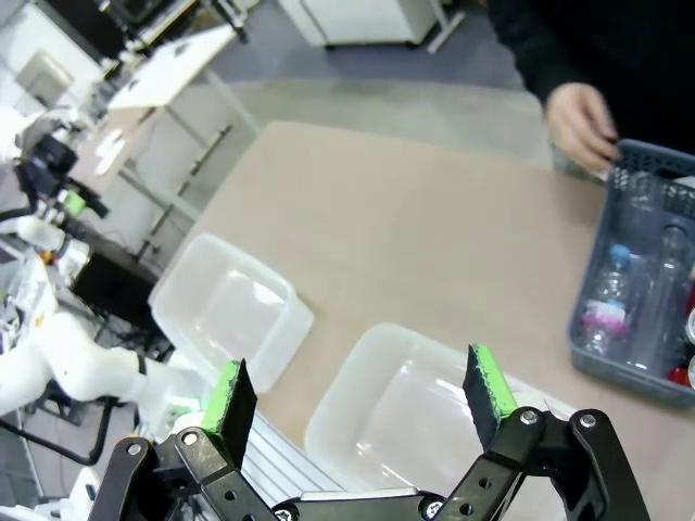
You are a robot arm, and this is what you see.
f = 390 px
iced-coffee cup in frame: False
pink-labelled bottle (x, y): (606, 309)
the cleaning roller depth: No cleaning roller visible
the surface at (483, 169) distance from the surface at (449, 241): 15.5 cm
